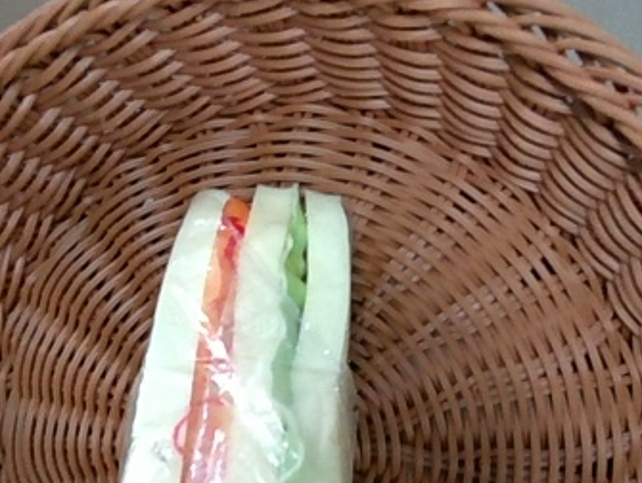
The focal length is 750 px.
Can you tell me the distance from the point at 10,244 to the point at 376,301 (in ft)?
0.425

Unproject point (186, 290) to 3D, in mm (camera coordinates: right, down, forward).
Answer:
(-36, 13, 199)

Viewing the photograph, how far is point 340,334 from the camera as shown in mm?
195

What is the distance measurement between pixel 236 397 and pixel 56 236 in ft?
0.406

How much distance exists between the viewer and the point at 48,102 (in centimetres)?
23.3

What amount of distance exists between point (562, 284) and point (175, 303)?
11.7 cm

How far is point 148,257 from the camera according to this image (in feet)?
0.830

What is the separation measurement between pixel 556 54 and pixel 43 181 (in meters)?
0.168

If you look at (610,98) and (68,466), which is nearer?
(610,98)

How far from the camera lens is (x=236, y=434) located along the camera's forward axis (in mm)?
168

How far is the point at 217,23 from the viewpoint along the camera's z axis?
220 millimetres

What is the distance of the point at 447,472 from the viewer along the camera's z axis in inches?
9.23

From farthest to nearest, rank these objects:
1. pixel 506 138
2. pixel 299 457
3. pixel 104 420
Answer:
pixel 104 420 > pixel 506 138 > pixel 299 457

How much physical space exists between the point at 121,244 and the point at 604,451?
170 millimetres

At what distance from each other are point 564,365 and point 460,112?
8.3cm

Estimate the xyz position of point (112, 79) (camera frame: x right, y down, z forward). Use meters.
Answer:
(-0.065, -0.050, 0.232)

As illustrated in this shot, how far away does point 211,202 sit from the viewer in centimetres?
22.2

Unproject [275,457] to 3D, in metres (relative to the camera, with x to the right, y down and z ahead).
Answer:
(-0.010, 0.048, 0.165)

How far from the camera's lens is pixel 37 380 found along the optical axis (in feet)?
0.857

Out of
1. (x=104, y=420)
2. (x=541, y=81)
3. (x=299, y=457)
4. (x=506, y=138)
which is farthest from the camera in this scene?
(x=104, y=420)

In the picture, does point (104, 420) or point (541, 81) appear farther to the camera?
point (104, 420)

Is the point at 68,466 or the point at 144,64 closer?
the point at 144,64

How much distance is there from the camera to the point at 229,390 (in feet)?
0.578
